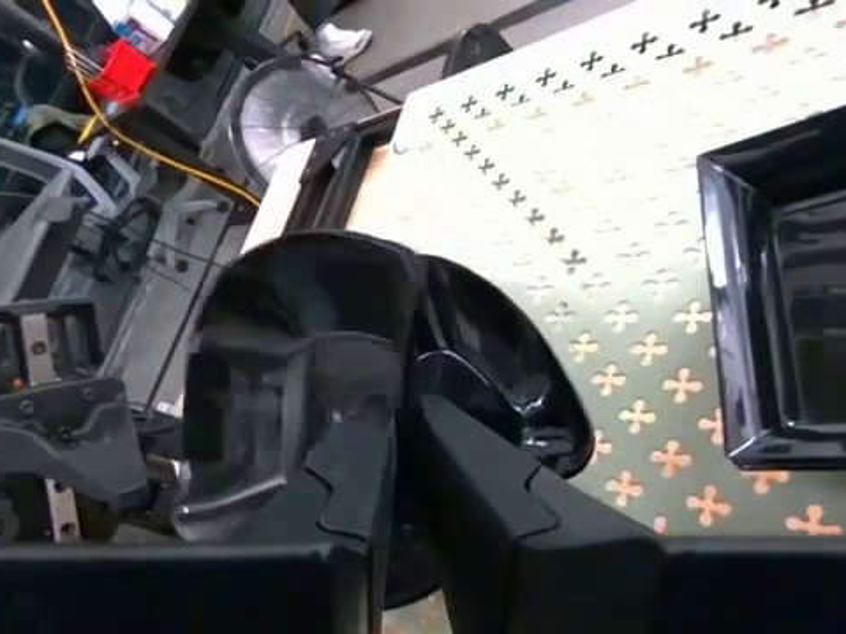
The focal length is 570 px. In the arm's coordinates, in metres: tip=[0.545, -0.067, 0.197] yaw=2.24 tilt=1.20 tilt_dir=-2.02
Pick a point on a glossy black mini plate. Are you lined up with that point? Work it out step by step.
Glossy black mini plate: at (804, 187)
Going straight down, the gripper lands at: (543, 473)
Offset right in the picture ≈ 0.069 m
Offset up in the picture ≈ 0.033 m
Picture right, in the arm's axes = (cos(yaw), sin(yaw)) = (cos(2.24), sin(2.24)) = (-0.620, 0.784)
Picture up, in the arm's axes = (-sin(yaw), cos(yaw)) = (-0.784, -0.620)
Move = offset right * picture right + offset up * picture up = 0.069 * (-0.620, 0.784) + 0.033 * (-0.784, -0.620) = (-0.069, 0.034) m
Target = tip + move = (0.545, -0.067) + (-0.069, 0.034) = (0.476, -0.033) m
Distance to move = sqrt((-0.069)^2 + 0.034^2) = 0.077 m
Lined up (within 0.02 m)? 0.077 >= 0.02, so no
